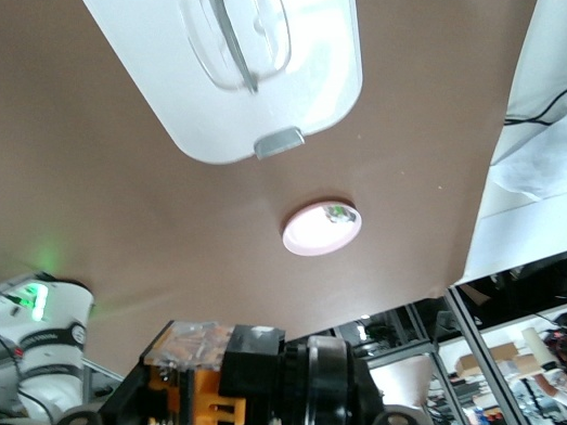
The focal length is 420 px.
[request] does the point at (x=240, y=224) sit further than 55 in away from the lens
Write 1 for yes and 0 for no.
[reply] 0
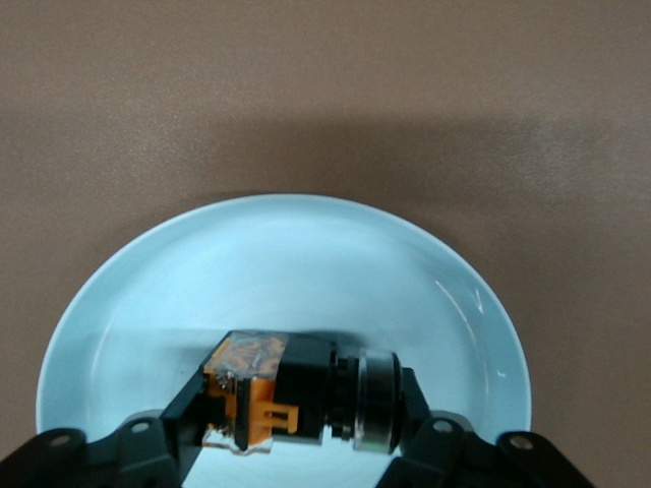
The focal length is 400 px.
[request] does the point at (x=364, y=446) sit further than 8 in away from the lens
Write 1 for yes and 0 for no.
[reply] 0
